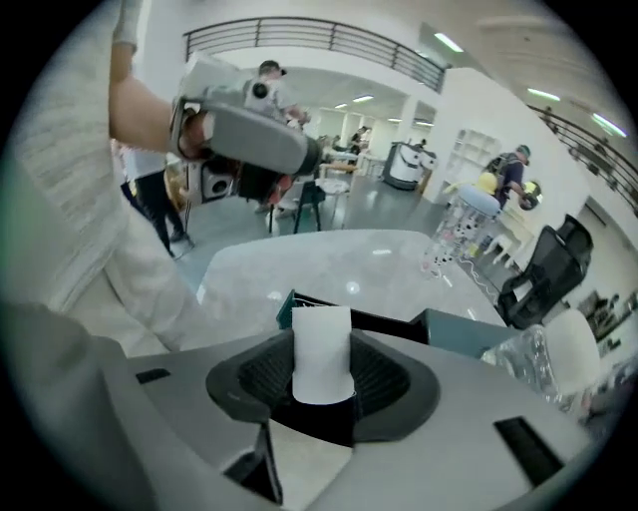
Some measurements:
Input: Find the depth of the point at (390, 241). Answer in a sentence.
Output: The depth is 0.41 m.
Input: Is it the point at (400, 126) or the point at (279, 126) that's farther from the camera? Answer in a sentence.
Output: That's the point at (400, 126).
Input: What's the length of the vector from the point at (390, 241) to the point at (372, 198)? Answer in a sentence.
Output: It comes to 2.52 m.
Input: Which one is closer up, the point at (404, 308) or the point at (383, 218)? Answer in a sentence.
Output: The point at (404, 308) is closer to the camera.
